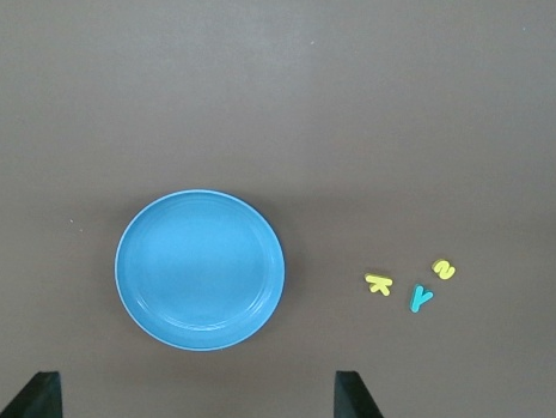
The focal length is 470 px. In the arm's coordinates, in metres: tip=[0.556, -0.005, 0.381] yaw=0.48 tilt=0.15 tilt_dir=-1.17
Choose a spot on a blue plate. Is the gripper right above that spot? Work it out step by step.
Blue plate: pixel (200, 270)
Where the gripper would land: (222, 181)
Offset right in the picture ≈ -0.030 m
Offset up in the picture ≈ -0.107 m
Picture right, in the arm's axes = (cos(yaw), sin(yaw)) = (cos(0.48), sin(0.48)) = (0.887, 0.462)
Picture up, in the arm's axes = (-sin(yaw), cos(yaw)) = (-0.462, 0.887)
Move = offset right · picture right + offset up · picture up = -0.030 · (0.887, 0.462) + (-0.107) · (-0.462, 0.887) = (0.023, -0.109) m
New position = tip + move = (0.556, -0.005) + (0.023, -0.109) = (0.579, -0.114) m
Length of the move = √(0.023² + (-0.109)²) = 0.111 m
Lined up (within 0.02 m)? 0.111 ≥ 0.02, so no
